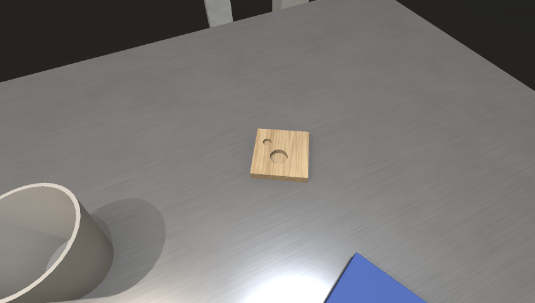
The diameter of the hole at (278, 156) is 2cm.
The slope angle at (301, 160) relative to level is 0°.
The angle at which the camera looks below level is 55°.
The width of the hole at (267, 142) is 1cm.
